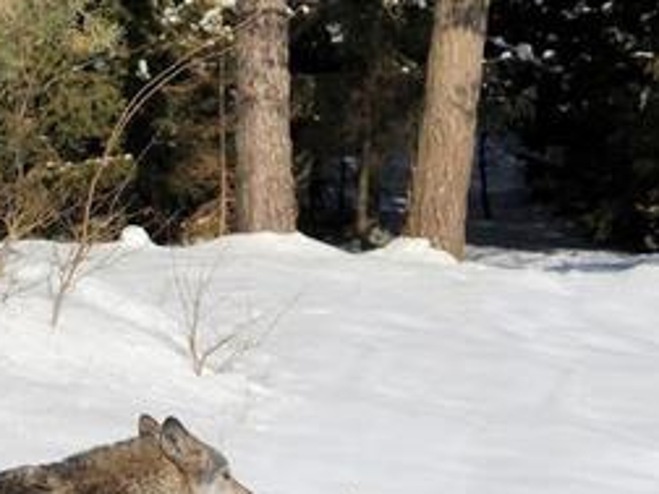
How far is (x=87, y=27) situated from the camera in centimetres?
1305

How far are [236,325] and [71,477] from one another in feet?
22.7

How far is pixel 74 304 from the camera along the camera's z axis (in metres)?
13.9

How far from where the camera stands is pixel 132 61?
3110 centimetres

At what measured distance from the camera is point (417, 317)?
15635 millimetres

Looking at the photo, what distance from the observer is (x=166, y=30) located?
30559 millimetres

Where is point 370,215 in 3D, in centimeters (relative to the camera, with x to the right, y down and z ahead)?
(81, -62, 3645)

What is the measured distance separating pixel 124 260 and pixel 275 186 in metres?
3.82

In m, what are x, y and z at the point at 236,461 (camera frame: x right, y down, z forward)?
(-0.55, 1.28, 10.89)

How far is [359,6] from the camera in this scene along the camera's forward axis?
33.0 m

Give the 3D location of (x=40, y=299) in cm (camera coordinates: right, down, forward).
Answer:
(-214, 39, 1373)

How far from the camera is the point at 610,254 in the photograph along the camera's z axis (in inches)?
1229

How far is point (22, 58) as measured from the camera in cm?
1292

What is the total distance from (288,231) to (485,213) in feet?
83.6

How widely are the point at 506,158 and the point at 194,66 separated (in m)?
21.5

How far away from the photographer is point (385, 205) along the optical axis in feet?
138
